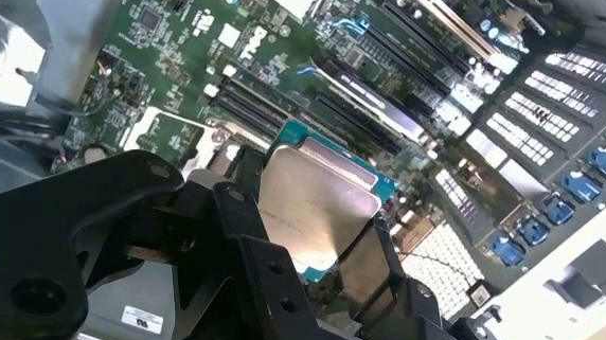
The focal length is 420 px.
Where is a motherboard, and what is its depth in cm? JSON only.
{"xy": [223, 50], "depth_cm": 32.0}
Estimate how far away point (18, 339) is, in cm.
5.5
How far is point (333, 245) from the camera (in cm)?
15.0
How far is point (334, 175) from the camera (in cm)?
13.5
